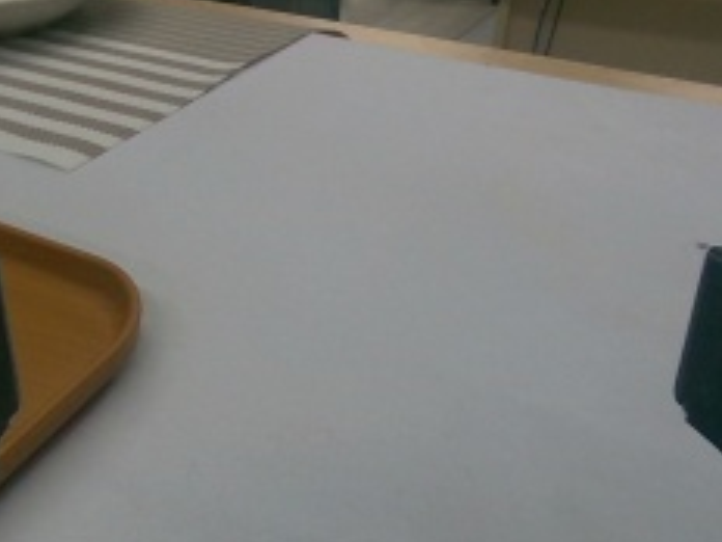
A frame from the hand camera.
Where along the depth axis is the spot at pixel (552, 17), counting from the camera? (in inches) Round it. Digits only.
58
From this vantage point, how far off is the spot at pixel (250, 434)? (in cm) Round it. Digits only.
18
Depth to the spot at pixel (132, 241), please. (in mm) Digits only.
247
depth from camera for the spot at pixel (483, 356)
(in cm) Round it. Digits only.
21
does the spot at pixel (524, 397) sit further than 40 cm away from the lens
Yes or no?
No.
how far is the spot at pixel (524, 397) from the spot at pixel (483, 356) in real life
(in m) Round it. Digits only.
0.02
